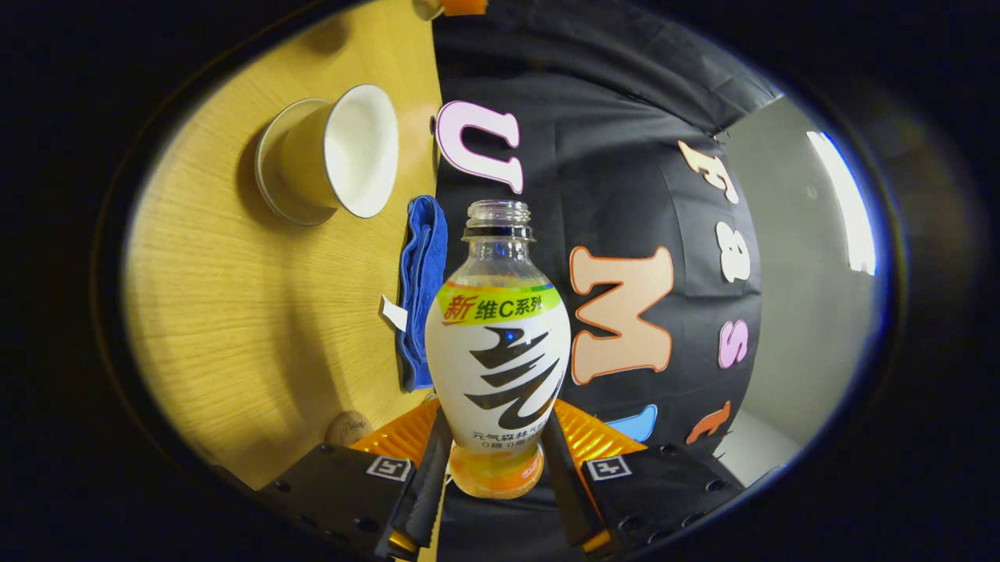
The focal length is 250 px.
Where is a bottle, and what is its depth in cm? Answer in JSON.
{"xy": [498, 321], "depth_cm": 8.2}
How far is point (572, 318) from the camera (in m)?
0.625
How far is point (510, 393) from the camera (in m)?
0.084
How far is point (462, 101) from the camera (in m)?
0.540
